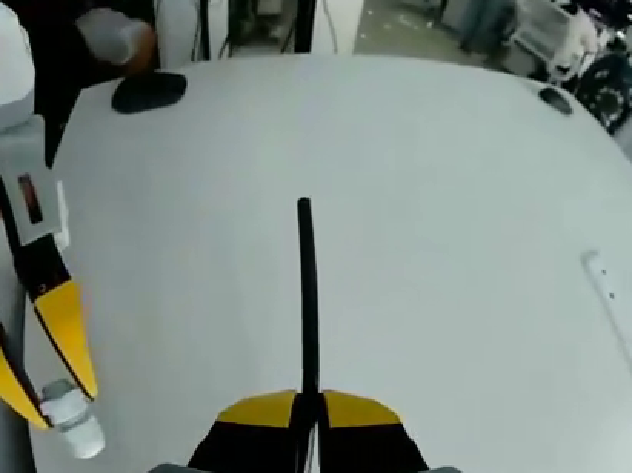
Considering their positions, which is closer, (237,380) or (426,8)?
(237,380)

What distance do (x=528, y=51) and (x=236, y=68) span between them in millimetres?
2704

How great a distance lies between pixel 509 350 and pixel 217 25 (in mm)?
1754

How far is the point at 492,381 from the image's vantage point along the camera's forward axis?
211 mm

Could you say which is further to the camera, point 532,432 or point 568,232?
point 568,232

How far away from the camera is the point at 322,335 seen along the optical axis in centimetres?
21.9

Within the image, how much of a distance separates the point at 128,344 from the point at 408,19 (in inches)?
151.38

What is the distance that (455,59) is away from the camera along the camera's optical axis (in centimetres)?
244.7

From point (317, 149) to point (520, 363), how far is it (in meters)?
0.283

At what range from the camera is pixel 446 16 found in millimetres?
2840

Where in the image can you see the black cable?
(309, 291)

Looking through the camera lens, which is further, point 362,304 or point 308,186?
point 308,186

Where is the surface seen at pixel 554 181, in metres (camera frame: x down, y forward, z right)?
(-0.079, 0.383, 0.354)

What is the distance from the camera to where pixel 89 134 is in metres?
0.302

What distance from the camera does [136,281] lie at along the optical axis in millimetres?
218

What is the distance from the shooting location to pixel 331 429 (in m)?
0.075

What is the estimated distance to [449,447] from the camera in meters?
0.180

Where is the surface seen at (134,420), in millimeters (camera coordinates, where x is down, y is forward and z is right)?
(120, 163, -116)
